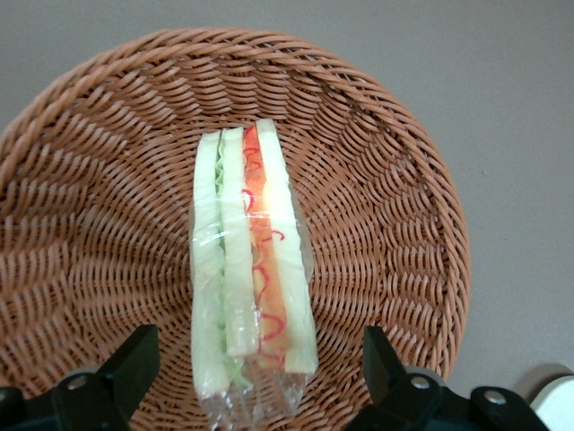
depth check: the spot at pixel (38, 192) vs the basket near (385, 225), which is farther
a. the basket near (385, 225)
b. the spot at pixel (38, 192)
a
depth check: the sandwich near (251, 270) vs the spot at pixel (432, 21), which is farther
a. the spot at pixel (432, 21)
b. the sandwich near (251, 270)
a
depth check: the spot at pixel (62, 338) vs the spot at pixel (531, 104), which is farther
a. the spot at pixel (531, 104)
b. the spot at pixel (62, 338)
a
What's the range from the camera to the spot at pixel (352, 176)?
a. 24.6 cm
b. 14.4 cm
a
